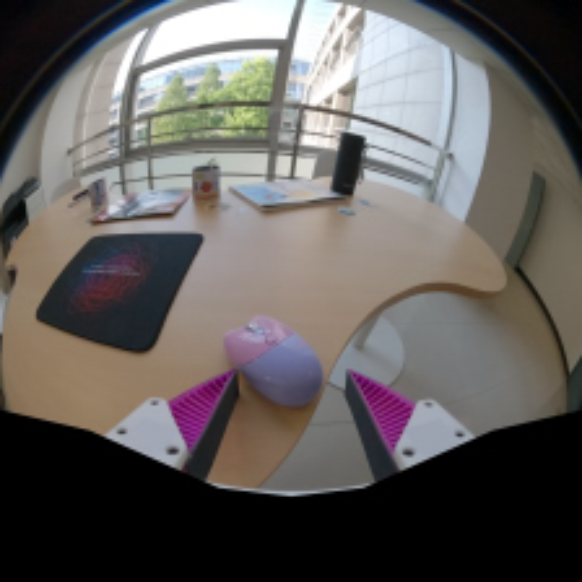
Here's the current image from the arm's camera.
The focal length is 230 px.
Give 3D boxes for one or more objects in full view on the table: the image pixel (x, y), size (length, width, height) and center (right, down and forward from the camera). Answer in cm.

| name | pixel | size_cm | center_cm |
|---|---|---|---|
| pink and purple computer mouse | [268, 354] | [9.3, 5.7, 3.5] | [-1.6, 6.5, 19.6] |

